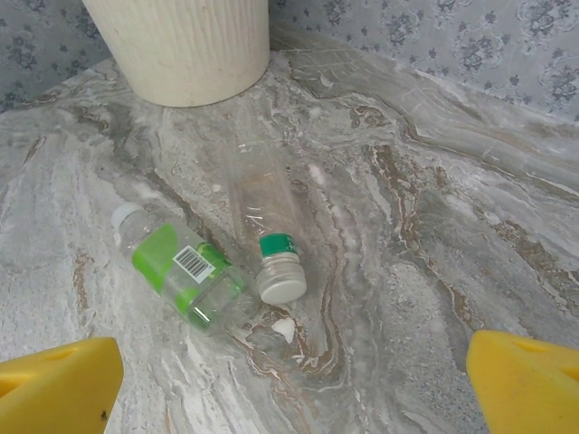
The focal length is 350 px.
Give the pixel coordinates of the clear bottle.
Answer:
[258,200]

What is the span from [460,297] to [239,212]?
0.227m

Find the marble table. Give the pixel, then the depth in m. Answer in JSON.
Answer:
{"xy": [434, 181], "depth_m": 0.387}

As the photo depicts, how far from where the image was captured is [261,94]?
0.497m

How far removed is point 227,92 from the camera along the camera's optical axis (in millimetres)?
484

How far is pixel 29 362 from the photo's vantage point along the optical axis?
0.076 meters

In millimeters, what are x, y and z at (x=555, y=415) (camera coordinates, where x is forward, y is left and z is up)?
(64, -49, -36)

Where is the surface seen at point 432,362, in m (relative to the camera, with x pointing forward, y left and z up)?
(0.279, -0.113, -0.115)

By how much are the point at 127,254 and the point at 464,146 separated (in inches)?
15.07

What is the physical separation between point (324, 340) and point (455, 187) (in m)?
0.219

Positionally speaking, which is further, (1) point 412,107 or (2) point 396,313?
(1) point 412,107

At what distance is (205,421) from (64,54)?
2.052ft

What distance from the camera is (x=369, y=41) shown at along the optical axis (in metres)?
0.561

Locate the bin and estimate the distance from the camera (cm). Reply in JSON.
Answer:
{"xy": [182, 46], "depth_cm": 41.1}

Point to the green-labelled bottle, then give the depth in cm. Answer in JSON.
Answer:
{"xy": [185, 272], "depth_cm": 27.3}

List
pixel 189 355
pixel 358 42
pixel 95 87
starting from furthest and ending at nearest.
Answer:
1. pixel 358 42
2. pixel 95 87
3. pixel 189 355

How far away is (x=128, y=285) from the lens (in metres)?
0.333

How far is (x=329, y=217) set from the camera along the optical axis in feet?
1.201

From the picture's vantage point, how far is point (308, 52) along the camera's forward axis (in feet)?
1.818

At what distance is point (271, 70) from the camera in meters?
0.531

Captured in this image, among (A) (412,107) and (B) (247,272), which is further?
(A) (412,107)
